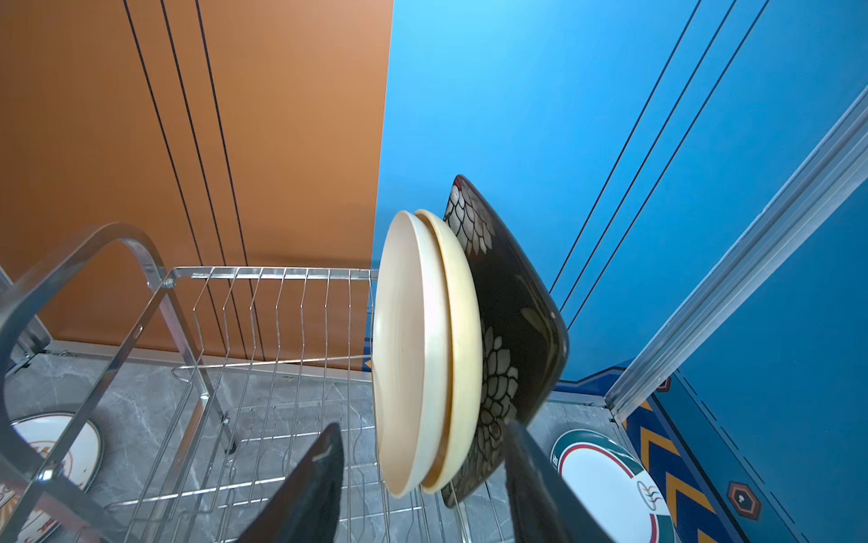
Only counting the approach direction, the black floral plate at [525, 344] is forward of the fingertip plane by 8.4 centimetres.
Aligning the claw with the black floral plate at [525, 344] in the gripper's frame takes 6.5 centimetres right and 3.9 centimetres down.
